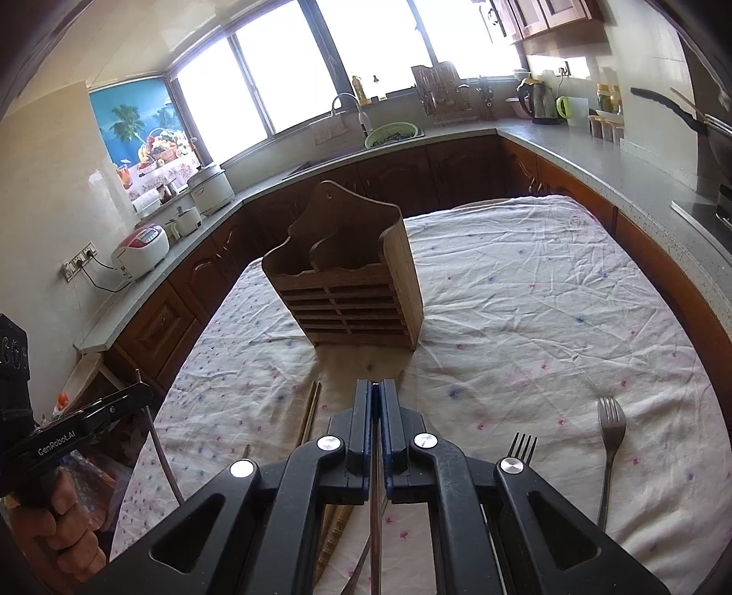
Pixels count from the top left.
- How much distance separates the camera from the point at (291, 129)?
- The camera is 1.723 meters from the point at (291, 129).
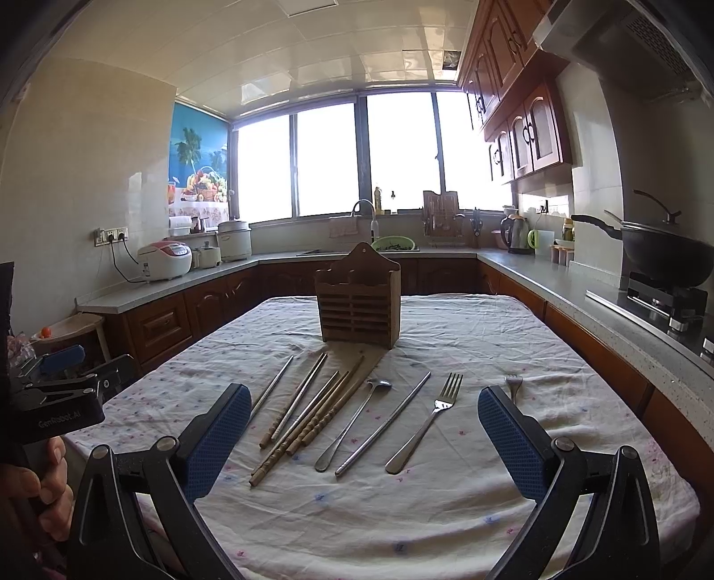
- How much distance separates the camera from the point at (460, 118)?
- The camera is 1.906 meters from the point at (460, 118).
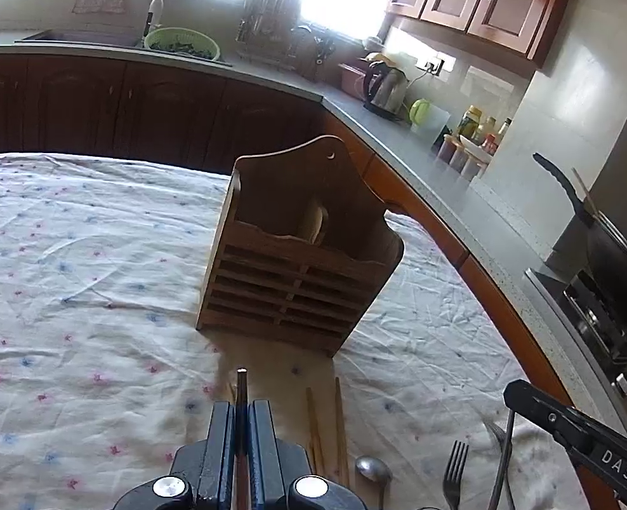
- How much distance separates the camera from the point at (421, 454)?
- The camera is 0.326 meters from the point at (421, 454).
